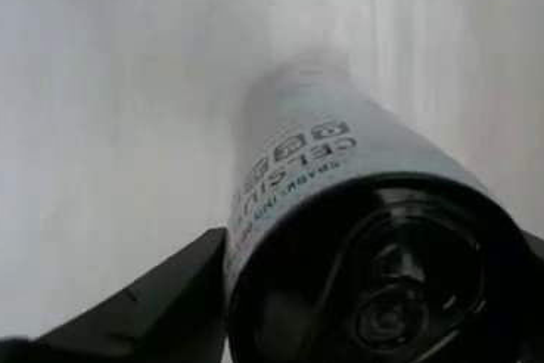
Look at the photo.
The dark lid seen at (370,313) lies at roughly 86mm from the camera.
